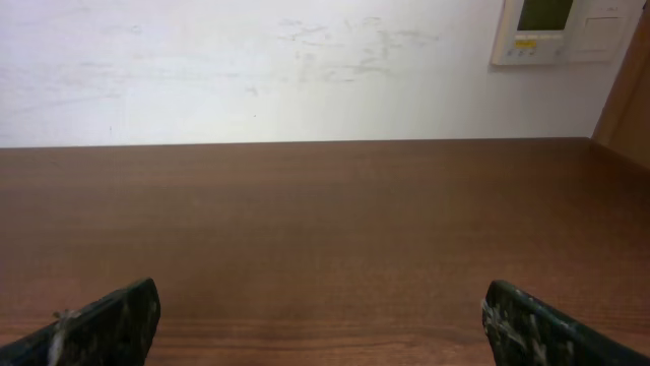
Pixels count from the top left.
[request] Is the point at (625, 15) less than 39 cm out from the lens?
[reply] no
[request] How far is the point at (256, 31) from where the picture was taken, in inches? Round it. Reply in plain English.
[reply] The distance between the lens and the point at (256, 31) is 21 in.
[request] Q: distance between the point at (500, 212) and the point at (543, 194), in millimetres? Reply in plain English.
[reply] The 3D distance between the point at (500, 212) and the point at (543, 194) comes to 94 mm.
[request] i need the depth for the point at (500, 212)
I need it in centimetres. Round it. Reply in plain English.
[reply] The depth of the point at (500, 212) is 43 cm.
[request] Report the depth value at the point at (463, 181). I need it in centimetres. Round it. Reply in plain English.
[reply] The point at (463, 181) has a depth from the camera of 50 cm.
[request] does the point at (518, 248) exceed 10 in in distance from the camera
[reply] yes
